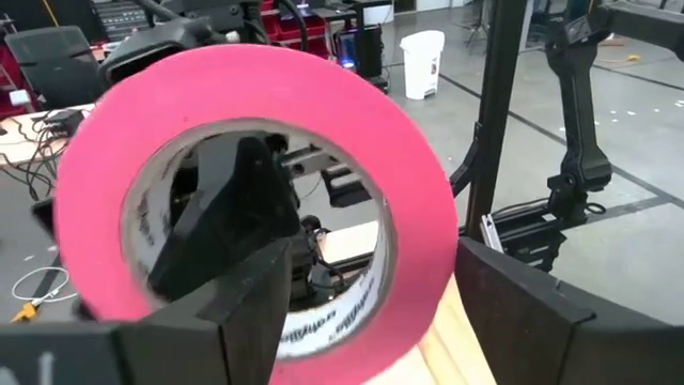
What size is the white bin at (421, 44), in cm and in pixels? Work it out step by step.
Physical size ≈ 67.3 cm
Edge pixels: (422, 32), (422, 98)
Size in pixels = 98 − 32 = 66 px
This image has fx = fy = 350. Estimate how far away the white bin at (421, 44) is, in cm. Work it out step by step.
Depth = focal length × physical size ÷ size in pixels = 350 × 67.3 ÷ 66 = 356.9 cm
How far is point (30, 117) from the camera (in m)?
1.965
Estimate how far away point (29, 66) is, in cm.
261.8
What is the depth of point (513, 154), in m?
2.774
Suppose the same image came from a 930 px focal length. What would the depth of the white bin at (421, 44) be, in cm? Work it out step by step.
Depth = focal length × physical size ÷ size in pixels = 930 × 67.3 ÷ 66 = 948.3 cm
